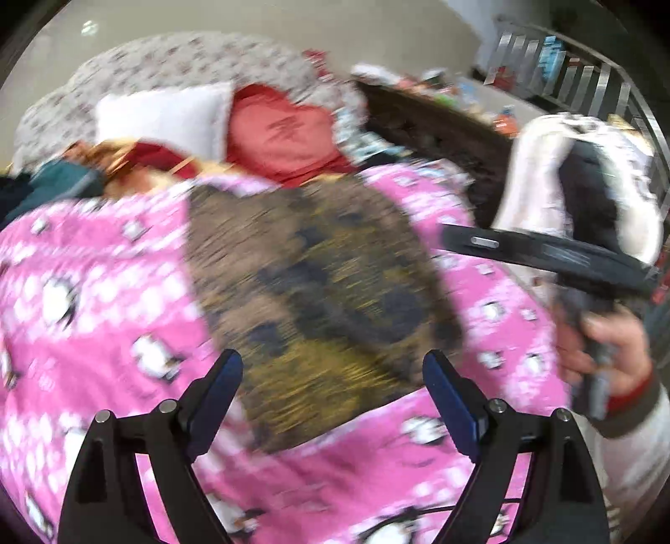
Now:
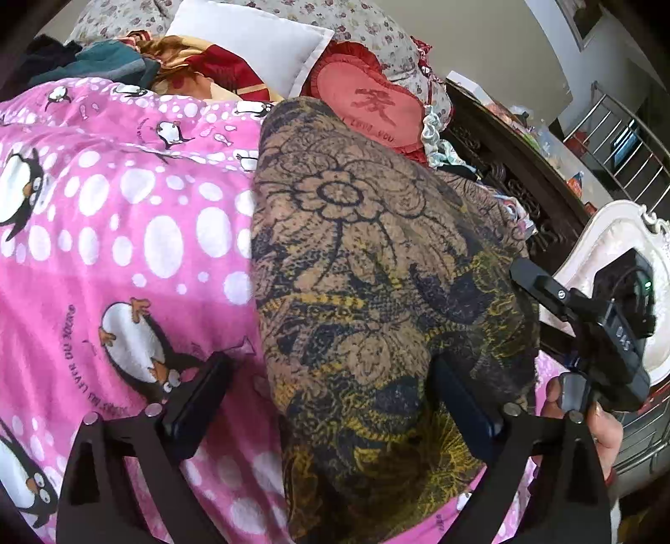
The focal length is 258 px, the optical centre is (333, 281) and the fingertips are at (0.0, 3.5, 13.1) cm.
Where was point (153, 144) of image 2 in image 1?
[123, 244]
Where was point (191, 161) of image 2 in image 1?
[151, 253]
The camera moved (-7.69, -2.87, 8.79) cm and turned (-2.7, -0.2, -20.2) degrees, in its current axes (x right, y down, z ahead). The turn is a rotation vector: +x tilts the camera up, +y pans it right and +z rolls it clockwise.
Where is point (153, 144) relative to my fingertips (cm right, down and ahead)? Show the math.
In image 1: (123, 244)
Lens distortion: too large to triangulate
Depth ≈ 19.1 cm
Right of the camera ≈ -18.8 cm
Down from the camera ≈ -14.3 cm
From the fingertips = (right, down, depth) − fingertips = (-18.8, -14.3, 19.1) − (0.0, 3.5, 13.1) = (-18.8, -17.8, 6.0) cm
Would the fingertips close on that exact spot? no
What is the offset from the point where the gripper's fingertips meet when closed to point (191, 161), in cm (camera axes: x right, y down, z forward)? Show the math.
In image 1: (151, 253)
Lens distortion: too large to triangulate
Depth ≈ 12.2 cm
Right of the camera ≈ -8.3 cm
Down from the camera ≈ -7.0 cm
From the fingertips = (right, down, depth) − fingertips = (-8.3, -7.0, 12.2) − (0.0, 3.5, 13.1) = (-8.3, -10.5, -0.9) cm
Would the fingertips close on that exact spot? no
